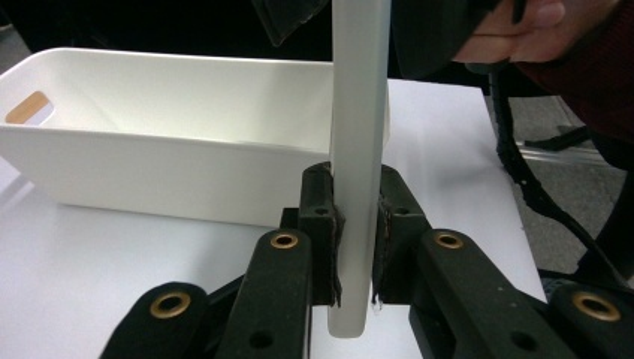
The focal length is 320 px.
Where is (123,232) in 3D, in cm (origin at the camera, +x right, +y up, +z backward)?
(-15.2, -4.2, -25.4)

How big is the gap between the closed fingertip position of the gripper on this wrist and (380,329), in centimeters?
13.4

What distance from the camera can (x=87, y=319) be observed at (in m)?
0.210

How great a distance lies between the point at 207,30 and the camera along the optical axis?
3.258 ft

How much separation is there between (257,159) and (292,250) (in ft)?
0.416

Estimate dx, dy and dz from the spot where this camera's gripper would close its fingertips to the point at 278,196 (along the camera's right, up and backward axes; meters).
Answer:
(-0.035, -0.005, -0.104)

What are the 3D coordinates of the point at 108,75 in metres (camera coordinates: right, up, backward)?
(-0.172, 0.086, -0.267)

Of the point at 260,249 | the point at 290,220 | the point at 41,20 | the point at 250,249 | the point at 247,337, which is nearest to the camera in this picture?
the point at 247,337

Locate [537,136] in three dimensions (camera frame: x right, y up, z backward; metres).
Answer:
(0.881, 0.169, -1.277)

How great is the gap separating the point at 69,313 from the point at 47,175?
0.099 metres

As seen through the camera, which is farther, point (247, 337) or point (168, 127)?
point (168, 127)

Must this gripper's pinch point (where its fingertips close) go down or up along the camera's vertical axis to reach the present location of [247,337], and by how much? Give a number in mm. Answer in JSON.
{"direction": "down", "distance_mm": 17}

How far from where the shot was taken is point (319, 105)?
26.4 centimetres

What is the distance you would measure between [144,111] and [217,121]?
67 millimetres

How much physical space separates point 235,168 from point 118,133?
7.0cm

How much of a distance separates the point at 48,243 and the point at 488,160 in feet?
1.251

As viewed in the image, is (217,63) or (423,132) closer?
(217,63)

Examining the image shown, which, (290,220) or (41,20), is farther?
(41,20)

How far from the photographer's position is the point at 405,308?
216mm

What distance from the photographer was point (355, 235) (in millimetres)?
86

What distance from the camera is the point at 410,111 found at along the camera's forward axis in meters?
0.360

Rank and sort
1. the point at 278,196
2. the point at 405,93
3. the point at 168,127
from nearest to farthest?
the point at 278,196, the point at 168,127, the point at 405,93

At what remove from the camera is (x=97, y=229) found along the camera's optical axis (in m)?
0.255

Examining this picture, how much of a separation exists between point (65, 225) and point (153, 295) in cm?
26.4

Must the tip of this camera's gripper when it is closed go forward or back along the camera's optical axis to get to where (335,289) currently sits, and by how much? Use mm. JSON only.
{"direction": "back", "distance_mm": 28}

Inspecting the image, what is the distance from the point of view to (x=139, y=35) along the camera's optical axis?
108.5 cm

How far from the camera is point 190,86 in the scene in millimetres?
264
